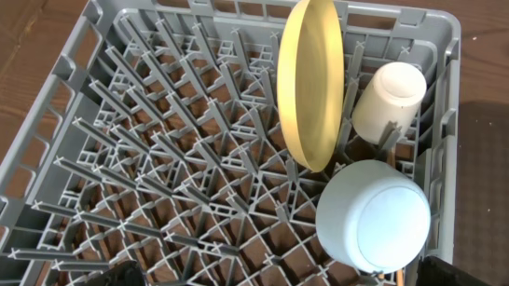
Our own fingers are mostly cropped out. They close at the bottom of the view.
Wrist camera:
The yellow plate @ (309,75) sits 299 mm from the gripper's fingertips.
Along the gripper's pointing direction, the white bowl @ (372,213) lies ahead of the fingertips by 161 mm.
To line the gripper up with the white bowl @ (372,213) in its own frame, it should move 89 mm to the right and 88 mm down.
